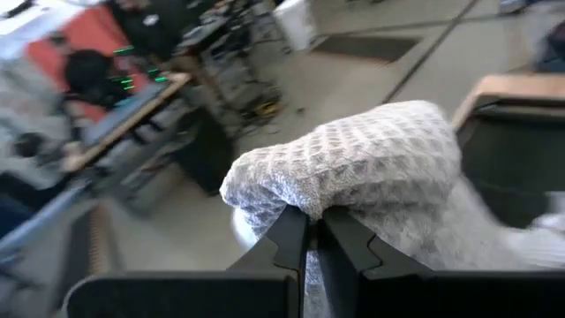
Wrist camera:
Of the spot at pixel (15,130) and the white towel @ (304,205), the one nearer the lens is the white towel @ (304,205).
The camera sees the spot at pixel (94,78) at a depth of 2.78 m.
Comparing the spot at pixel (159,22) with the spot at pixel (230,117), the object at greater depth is the spot at pixel (230,117).
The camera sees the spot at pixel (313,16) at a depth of 5.12 m.
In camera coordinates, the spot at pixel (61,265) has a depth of 2.90 m.
